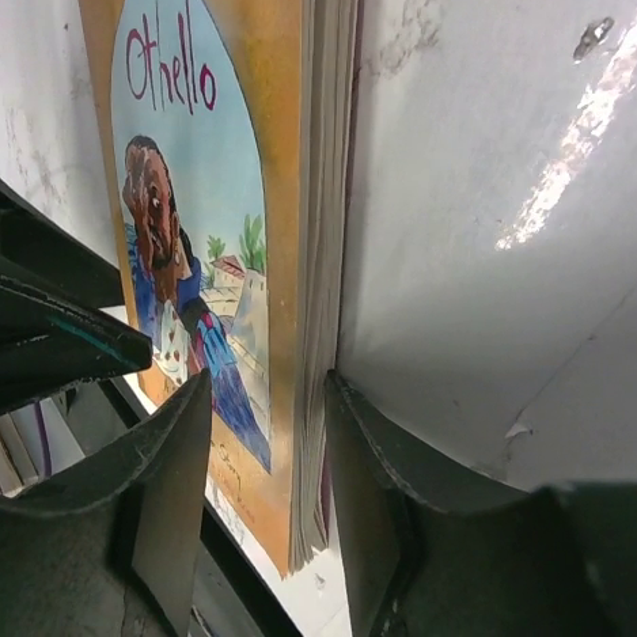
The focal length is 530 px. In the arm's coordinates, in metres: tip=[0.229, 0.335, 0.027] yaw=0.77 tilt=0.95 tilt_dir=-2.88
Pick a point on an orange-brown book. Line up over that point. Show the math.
Orange-brown book: pixel (220, 80)
Where the gripper would land: (276, 382)
Offset right in the image ~ -0.019 m
Offset up in the image ~ 0.078 m
Image right, in the arm's axes = (cos(yaw), sin(yaw)) = (cos(0.77), sin(0.77)) = (0.718, 0.696)
Image up, in the arm's axes = (-sin(yaw), cos(yaw)) = (-0.696, 0.718)
Move = offset right * image right + offset up * image up = -0.019 * (0.718, 0.696) + 0.078 * (-0.696, 0.718) = (-0.068, 0.043) m
Goal = tip + move = (0.229, 0.335) + (-0.068, 0.043) = (0.161, 0.378) m
Distance to move = sqrt((-0.068)**2 + 0.043**2) = 0.080 m
Lined up before moving (within 0.02 m)? 0.080 >= 0.02, so no
